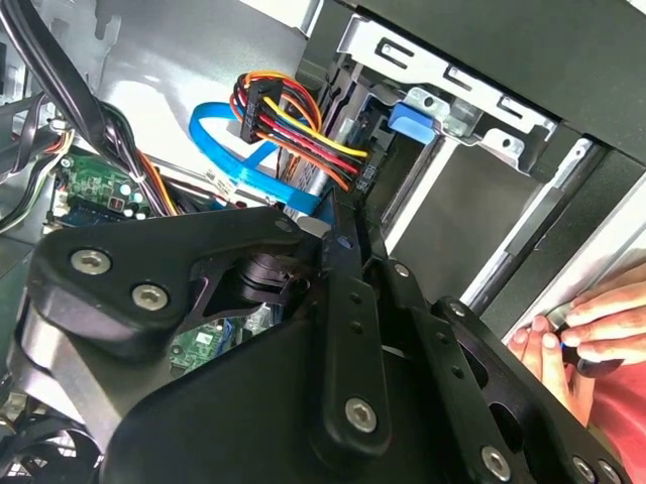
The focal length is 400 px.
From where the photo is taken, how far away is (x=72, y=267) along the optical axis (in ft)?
0.23

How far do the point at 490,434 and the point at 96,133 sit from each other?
0.20 metres

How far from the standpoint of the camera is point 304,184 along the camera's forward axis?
19.4 centimetres

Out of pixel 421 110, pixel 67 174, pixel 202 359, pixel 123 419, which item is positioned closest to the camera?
pixel 123 419

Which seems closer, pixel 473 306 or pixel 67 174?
pixel 473 306

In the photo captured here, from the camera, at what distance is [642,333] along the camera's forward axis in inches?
13.73

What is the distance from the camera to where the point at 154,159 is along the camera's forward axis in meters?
0.30

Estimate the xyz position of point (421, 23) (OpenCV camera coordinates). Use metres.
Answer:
(0.029, -0.063, 0.117)

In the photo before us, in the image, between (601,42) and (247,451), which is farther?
(601,42)

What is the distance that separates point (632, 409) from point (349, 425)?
2.137ft

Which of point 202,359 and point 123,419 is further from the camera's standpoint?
point 202,359

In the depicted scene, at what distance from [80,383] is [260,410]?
32 millimetres

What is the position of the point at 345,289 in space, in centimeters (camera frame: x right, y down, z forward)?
(0.6, 1.2, 9.6)

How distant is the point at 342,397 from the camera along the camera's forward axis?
0.07 metres

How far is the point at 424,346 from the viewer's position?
91 mm

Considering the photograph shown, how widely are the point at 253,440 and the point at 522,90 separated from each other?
0.13m

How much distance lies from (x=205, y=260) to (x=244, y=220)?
0.02m

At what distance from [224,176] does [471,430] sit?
216 millimetres

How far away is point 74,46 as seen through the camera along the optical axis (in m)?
0.21

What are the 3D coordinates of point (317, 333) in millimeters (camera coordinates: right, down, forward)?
(-1, 20, 85)

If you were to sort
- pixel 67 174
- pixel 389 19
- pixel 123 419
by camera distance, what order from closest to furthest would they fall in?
pixel 123 419 → pixel 389 19 → pixel 67 174

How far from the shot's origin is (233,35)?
0.880 feet

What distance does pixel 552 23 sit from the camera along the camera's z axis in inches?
4.70
